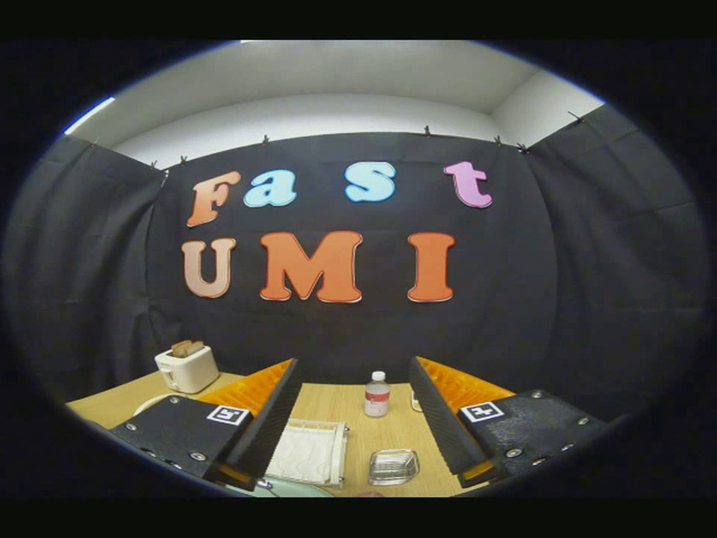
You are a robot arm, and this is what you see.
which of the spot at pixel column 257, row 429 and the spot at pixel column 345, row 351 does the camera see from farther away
The spot at pixel column 345, row 351.
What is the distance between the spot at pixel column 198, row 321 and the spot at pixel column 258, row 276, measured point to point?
Approx. 31 centimeters.
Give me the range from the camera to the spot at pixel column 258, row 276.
Approx. 72 centimeters.
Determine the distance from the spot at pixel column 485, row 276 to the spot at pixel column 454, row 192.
Approx. 26 centimeters.
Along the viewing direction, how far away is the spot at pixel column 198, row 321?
Approx. 74 centimeters.
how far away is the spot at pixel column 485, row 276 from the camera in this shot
Approx. 66 centimeters.
